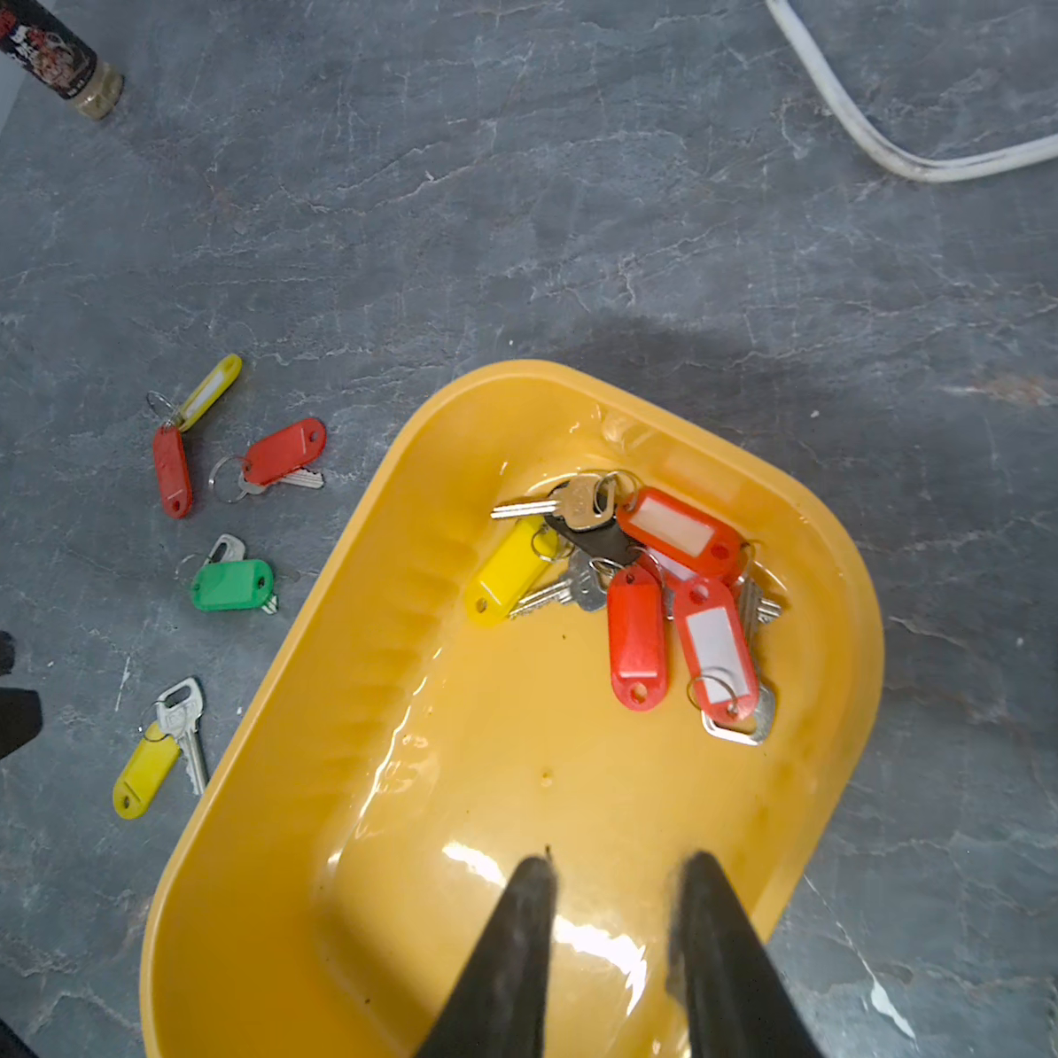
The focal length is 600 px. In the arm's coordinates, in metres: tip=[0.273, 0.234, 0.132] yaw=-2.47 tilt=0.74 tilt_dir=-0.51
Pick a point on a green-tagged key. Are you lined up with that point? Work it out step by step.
Green-tagged key: pixel (235, 585)
Where the gripper would land if it went straight down: (731, 759)
Error right in the picture ≈ -0.237 m
Error up in the picture ≈ 0.063 m
Picture right, in the arm's axes = (cos(yaw), sin(yaw)) = (cos(-2.47), sin(-2.47)) = (-0.783, -0.622)
Picture up, in the arm's axes = (-sin(yaw), cos(yaw)) = (0.622, -0.783)
Move = error right * picture right + error up * picture up = -0.237 * (-0.783, -0.622) + 0.063 * (0.622, -0.783) = (0.225, 0.098) m
Target = tip + move = (0.273, 0.234) + (0.225, 0.098) = (0.498, 0.332) m
Distance to move = sqrt(0.225^2 + 0.098^2) = 0.245 m
Lined up (within 0.02 m)? 0.245 >= 0.02, so no
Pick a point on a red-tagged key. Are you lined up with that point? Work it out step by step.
Red-tagged key: pixel (636, 592)
Where the gripper would land if it went straight down: (731, 759)
Error right in the picture ≈ -0.031 m
Error up in the picture ≈ 0.054 m
Picture right, in the arm's axes = (cos(yaw), sin(yaw)) = (cos(-2.47), sin(-2.47)) = (-0.783, -0.622)
Picture up, in the arm's axes = (-sin(yaw), cos(yaw)) = (0.622, -0.783)
Move = error right * picture right + error up * picture up = -0.031 * (-0.783, -0.622) + 0.054 * (0.622, -0.783) = (0.058, -0.023) m
Target = tip + move = (0.273, 0.234) + (0.058, -0.023) = (0.331, 0.211) m
Distance to move = sqrt(0.058^2 + (-0.023)^2) = 0.062 m
Lined up (within 0.02 m)? 0.062 >= 0.02, so no
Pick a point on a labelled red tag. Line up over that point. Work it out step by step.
Labelled red tag: pixel (293, 445)
Where the gripper would land if it went straight down: (731, 759)
Error right in the picture ≈ -0.212 m
Error up in the picture ≈ 0.128 m
Picture right, in the arm's axes = (cos(yaw), sin(yaw)) = (cos(-2.47), sin(-2.47)) = (-0.783, -0.622)
Picture up, in the arm's axes = (-sin(yaw), cos(yaw)) = (0.622, -0.783)
Move = error right * picture right + error up * picture up = -0.212 * (-0.783, -0.622) + 0.128 * (0.622, -0.783) = (0.246, 0.032) m
Target = tip + move = (0.273, 0.234) + (0.246, 0.032) = (0.519, 0.266) m
Distance to move = sqrt(0.246^2 + 0.032^2) = 0.248 m
Lined up before moving (within 0.02 m)? 0.248 >= 0.02, so no
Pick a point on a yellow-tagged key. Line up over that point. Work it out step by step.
Yellow-tagged key: pixel (524, 556)
Where the gripper would land if it went straight down: (731, 759)
Error right in the picture ≈ -0.081 m
Error up in the picture ≈ 0.070 m
Picture right, in the arm's axes = (cos(yaw), sin(yaw)) = (cos(-2.47), sin(-2.47)) = (-0.783, -0.622)
Picture up, in the arm's axes = (-sin(yaw), cos(yaw)) = (0.622, -0.783)
Move = error right * picture right + error up * picture up = -0.081 * (-0.783, -0.622) + 0.070 * (0.622, -0.783) = (0.107, -0.004) m
Target = tip + move = (0.273, 0.234) + (0.107, -0.004) = (0.380, 0.230) m
Distance to move = sqrt(0.107^2 + (-0.004)^2) = 0.107 m
Lined up before moving (within 0.02 m)? 0.107 >= 0.02, so no
